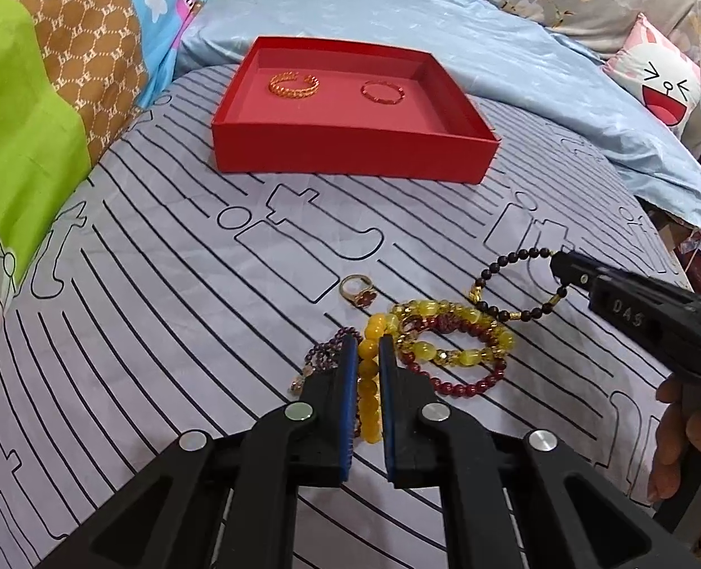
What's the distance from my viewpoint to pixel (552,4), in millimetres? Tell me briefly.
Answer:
The range from the camera to pixel (552,4) is 763 millimetres.
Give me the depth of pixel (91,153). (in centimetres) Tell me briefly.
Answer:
The distance from the camera to pixel (91,153) is 25 centimetres.
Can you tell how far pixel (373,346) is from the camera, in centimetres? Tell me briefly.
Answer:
From the lens, pixel (373,346) is about 12 centimetres away.
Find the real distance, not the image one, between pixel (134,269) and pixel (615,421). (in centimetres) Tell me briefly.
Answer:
The 3D distance between pixel (134,269) and pixel (615,421) comes to 36 centimetres.
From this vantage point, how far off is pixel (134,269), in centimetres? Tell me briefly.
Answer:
From where the picture was taken, pixel (134,269) is about 20 centimetres away.
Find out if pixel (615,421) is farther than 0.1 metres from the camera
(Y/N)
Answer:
Y.
